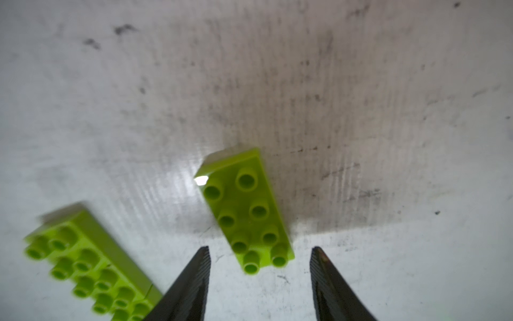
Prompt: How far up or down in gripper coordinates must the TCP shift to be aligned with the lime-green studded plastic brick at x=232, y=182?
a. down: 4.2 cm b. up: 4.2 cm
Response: b

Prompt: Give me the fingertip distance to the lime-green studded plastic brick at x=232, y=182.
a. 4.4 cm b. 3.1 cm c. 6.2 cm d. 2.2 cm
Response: a

